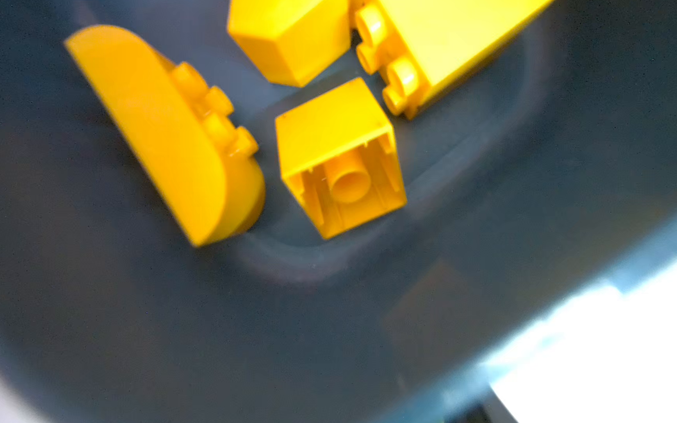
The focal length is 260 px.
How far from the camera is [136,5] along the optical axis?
0.339 ft

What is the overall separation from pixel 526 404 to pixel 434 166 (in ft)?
0.316

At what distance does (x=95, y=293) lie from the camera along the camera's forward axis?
6.3cm

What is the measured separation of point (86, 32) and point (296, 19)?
57mm

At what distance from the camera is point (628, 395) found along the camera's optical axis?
98 mm

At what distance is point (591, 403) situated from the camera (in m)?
0.100

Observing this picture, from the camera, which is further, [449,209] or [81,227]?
[449,209]

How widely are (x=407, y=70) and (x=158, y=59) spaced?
68mm

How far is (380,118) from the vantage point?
2.87 inches

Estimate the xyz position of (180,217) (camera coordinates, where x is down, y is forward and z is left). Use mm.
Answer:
(1, 74, 44)

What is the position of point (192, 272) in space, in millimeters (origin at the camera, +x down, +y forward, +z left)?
(19, 85, 47)

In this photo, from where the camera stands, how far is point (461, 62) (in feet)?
0.214

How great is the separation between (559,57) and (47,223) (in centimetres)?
14.6

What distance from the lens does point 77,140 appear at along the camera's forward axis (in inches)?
3.20

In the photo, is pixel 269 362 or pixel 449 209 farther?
pixel 449 209

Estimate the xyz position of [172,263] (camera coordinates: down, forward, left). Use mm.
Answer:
(15, 83, 52)

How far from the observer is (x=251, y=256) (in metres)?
0.101

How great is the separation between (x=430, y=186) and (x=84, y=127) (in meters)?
0.117

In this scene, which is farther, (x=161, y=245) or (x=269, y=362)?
(x=161, y=245)

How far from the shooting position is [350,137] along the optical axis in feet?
0.240
